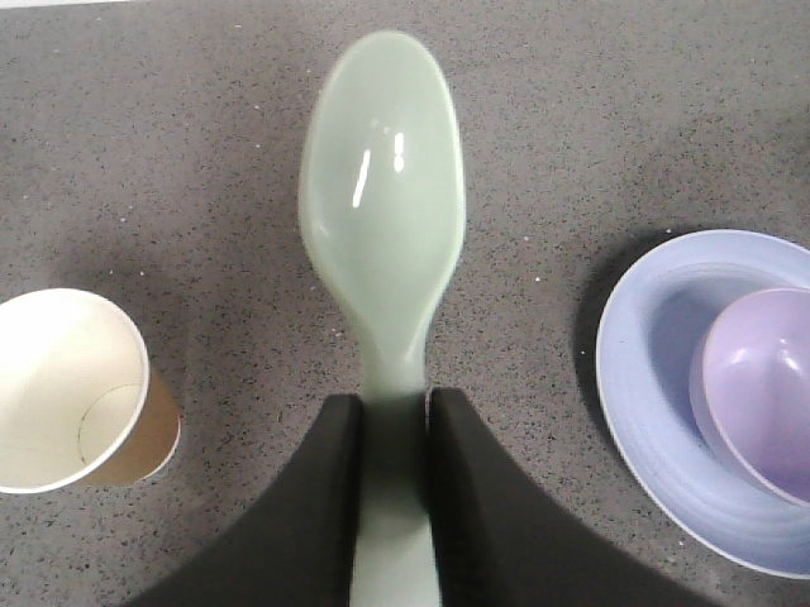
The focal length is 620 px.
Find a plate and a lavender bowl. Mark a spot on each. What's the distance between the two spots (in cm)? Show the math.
Plate: at (665, 302), depth ≈ 43.5 cm
Lavender bowl: at (749, 376), depth ≈ 41.8 cm
Offset across the image ≈ 6.8 cm
Depth offset = 43.5 − 41.8 = 1.7 cm
Straight-line distance = √(offset across the image² + depth offset²) = √(6.8² + 1.7²) = 7.0 cm
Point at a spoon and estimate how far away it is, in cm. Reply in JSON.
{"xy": [381, 195], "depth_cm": 12.0}
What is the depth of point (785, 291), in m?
0.389
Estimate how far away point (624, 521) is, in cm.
38.7
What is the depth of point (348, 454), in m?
0.092
